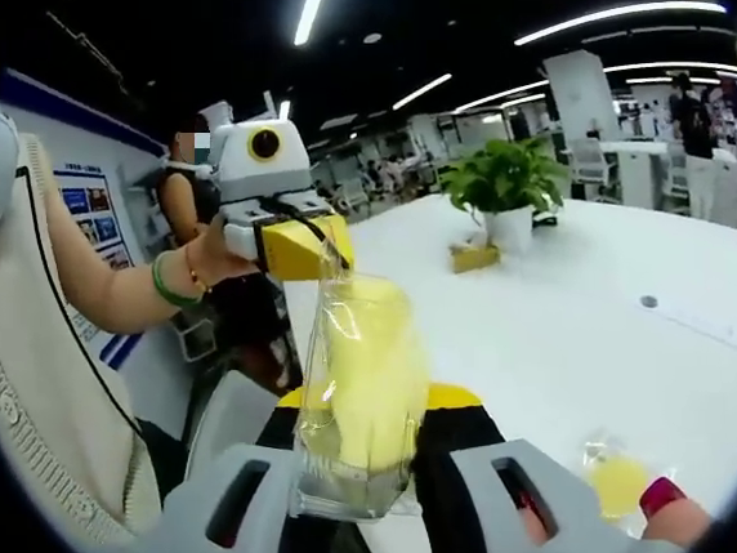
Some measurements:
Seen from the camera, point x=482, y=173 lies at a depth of 0.61 m.
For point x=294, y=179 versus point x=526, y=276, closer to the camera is point x=294, y=179.
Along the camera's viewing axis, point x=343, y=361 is 0.08 m out.
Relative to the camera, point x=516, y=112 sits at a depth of 4.11 m.
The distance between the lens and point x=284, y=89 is 3.27 m.
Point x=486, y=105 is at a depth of 4.27 m.
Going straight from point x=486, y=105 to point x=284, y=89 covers 3.83 m.
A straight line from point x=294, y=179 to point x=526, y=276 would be 0.57 m long.
